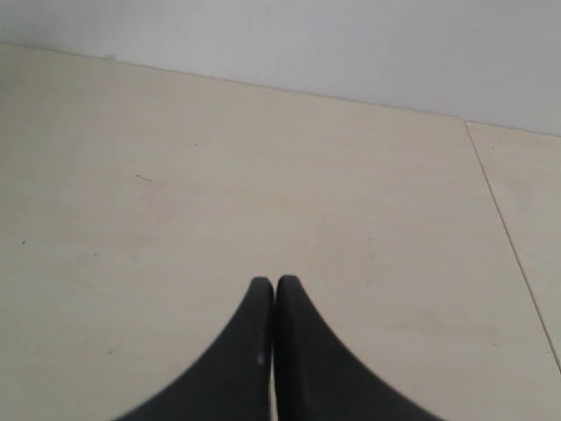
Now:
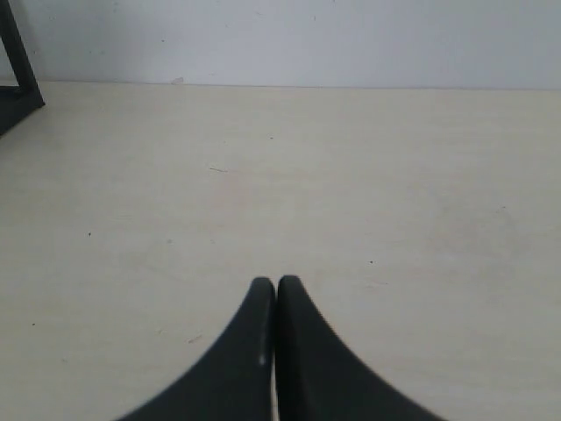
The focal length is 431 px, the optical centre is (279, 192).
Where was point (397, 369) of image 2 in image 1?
hidden
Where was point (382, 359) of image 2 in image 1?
hidden
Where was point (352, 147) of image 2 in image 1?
[266, 163]
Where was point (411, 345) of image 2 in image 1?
hidden
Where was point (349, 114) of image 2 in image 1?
[270, 122]
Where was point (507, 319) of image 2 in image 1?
[348, 340]
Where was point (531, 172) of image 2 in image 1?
[402, 204]
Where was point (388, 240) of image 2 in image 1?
[278, 264]
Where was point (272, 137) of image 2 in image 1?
[197, 142]
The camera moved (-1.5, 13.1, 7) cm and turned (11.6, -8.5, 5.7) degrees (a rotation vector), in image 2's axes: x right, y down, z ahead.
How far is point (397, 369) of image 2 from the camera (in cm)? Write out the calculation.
Same point in image 1: hidden, so can't triangulate
Estimated depth: about 28.7 cm
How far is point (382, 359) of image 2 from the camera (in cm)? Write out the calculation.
Same point in image 1: hidden, so can't triangulate
Estimated depth: about 29.3 cm
